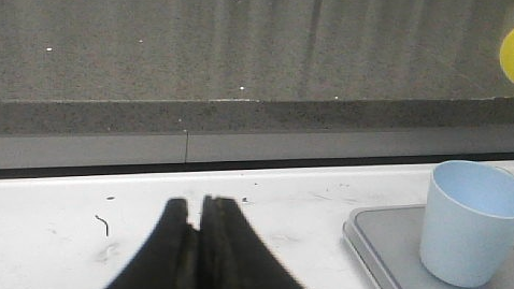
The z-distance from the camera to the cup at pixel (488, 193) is 43.0 cm.
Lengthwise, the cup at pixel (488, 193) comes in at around 10.0 cm.
